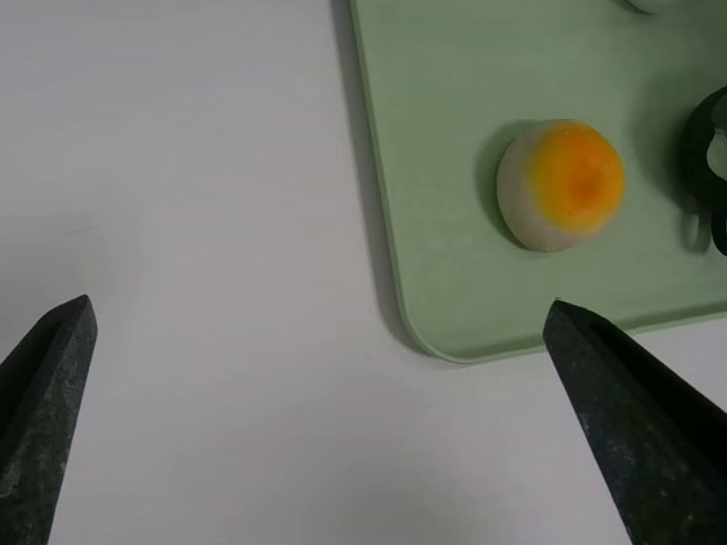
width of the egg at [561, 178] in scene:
6.3 centimeters
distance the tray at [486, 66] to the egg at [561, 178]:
7.8 centimeters
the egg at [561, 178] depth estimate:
29.1 centimeters
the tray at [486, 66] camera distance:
31.9 centimeters
